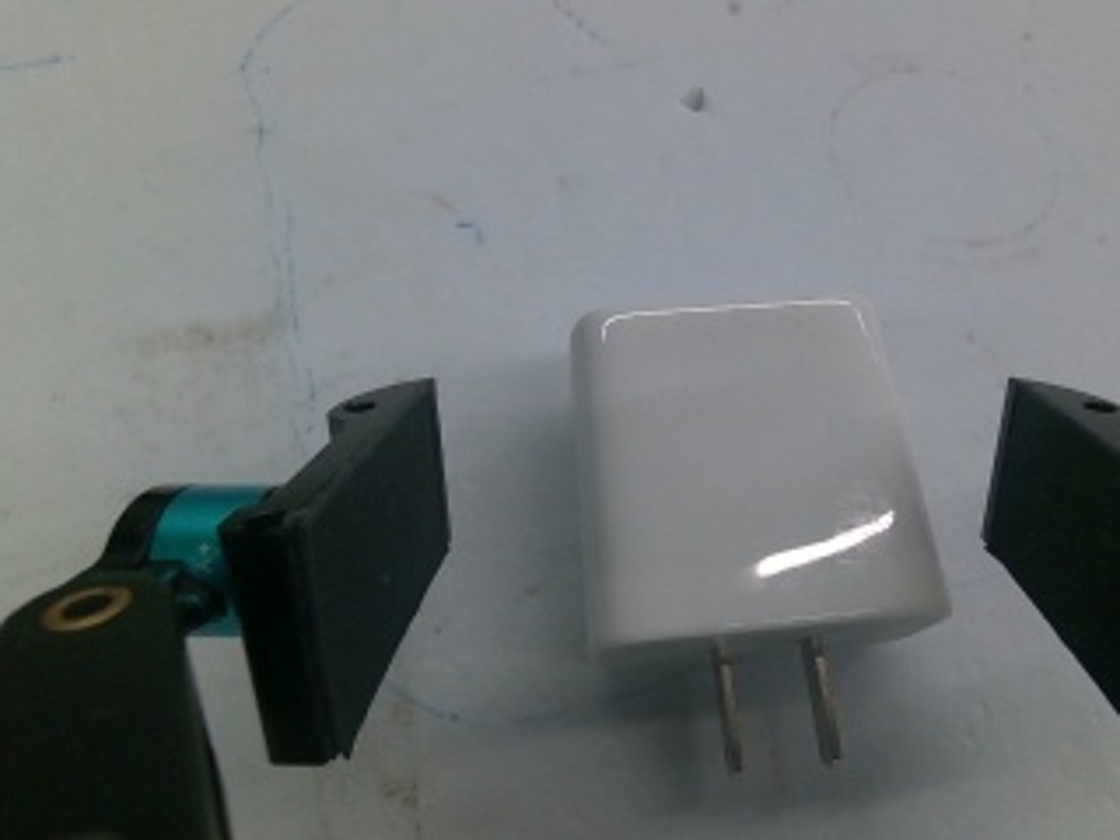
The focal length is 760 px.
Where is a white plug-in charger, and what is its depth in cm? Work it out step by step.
Pixel: (750, 502)
Edges: (582, 546), (928, 527)
Span in pixels = sqrt((928 - 582)**2 + (546 - 527)**2) = 347 px
Physical span ~ 4.5 cm
Distance from the camera = focal length * physical span / span in pixels = 760 * 4.5 / 347 = 9.9 cm
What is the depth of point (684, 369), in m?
0.106
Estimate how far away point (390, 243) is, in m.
0.147
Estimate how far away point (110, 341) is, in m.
0.136
